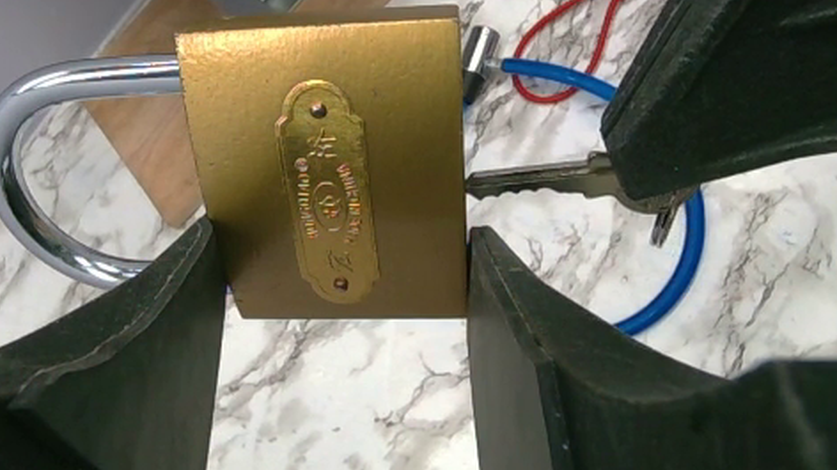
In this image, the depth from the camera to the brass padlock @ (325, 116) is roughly 12.2 centimetres.
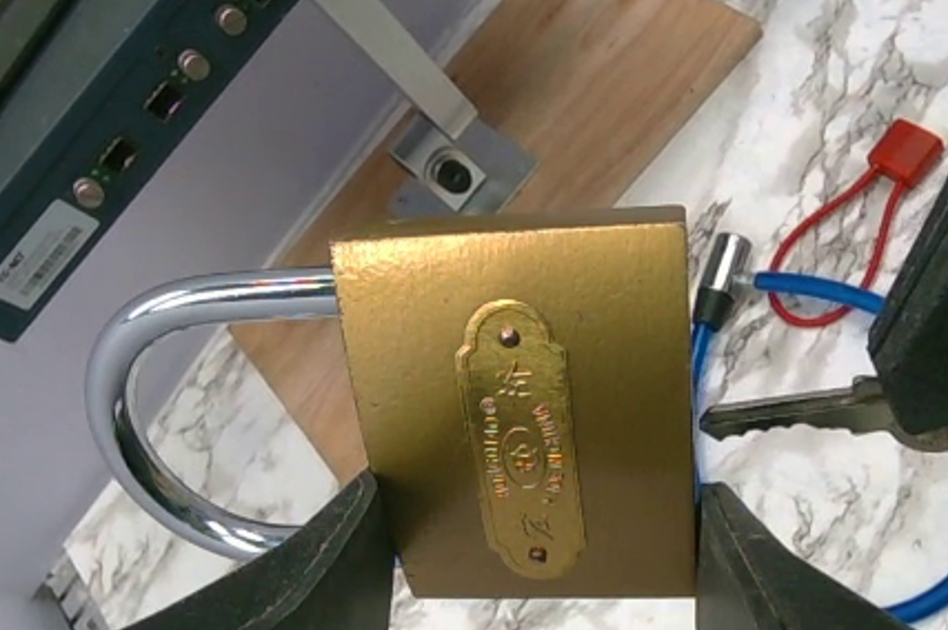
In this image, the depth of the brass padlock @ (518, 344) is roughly 12.3 centimetres.
